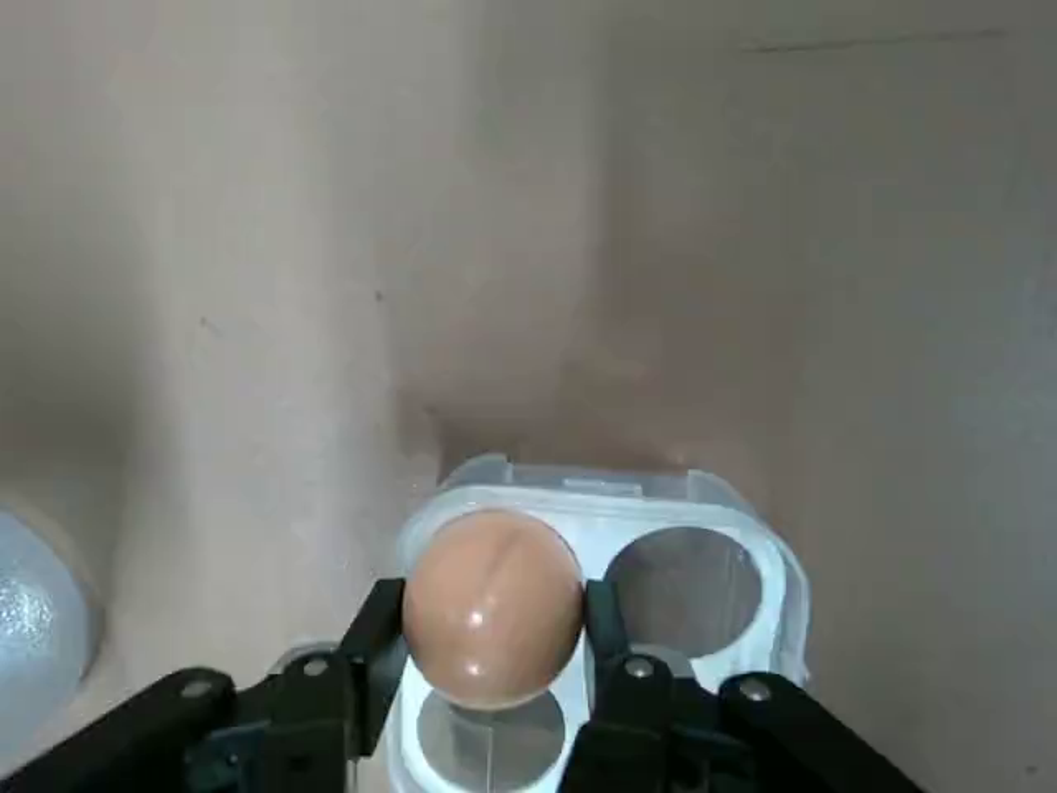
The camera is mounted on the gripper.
Operator: What's the minimum gripper opening that fits around the brown egg? A rough figure will do.
Robot: Something like 4 cm.
